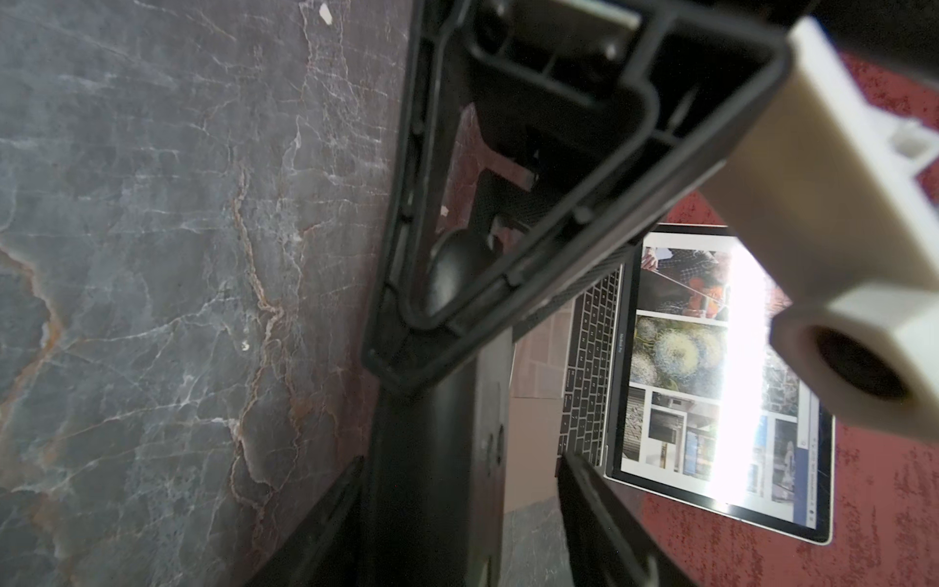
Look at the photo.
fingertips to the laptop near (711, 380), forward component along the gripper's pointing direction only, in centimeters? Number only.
23.4
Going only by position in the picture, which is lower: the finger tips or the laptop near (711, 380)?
the finger tips
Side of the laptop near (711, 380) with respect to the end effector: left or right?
right
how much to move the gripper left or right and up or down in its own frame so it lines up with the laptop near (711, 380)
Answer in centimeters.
right 28.2; down 17.2
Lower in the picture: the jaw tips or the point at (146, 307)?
the jaw tips
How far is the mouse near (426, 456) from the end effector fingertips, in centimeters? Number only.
3.3
